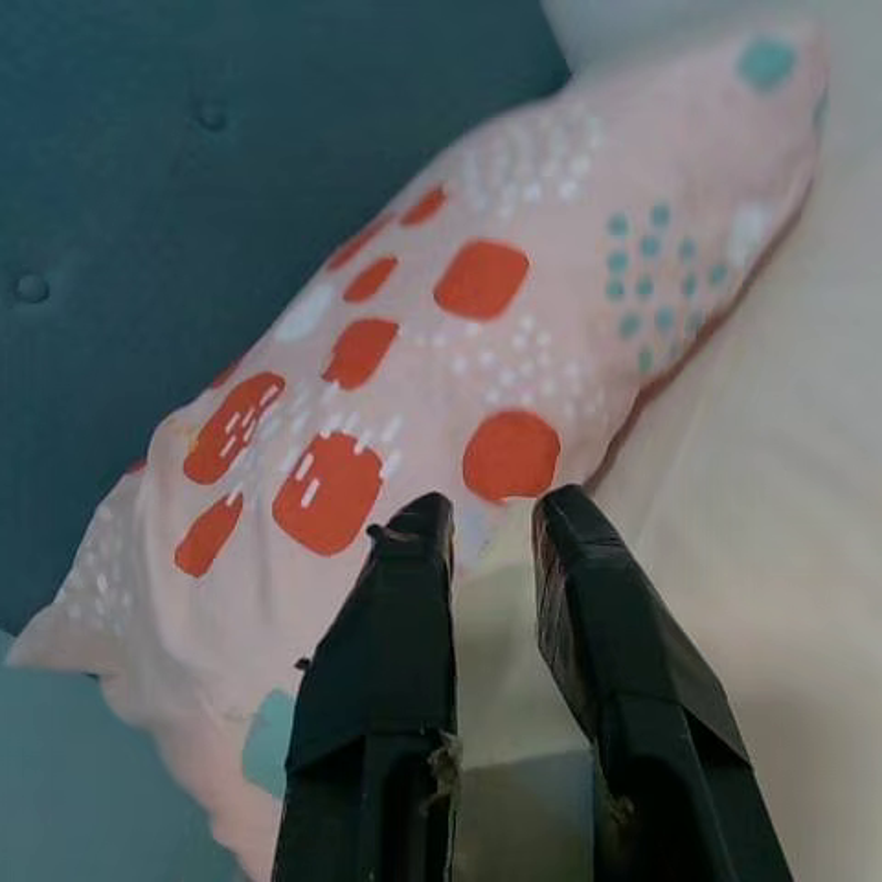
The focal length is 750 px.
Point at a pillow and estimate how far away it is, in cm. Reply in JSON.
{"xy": [474, 331], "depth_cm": 44.0}
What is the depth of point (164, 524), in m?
0.477
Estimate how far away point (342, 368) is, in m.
0.468
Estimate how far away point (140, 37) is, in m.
0.608
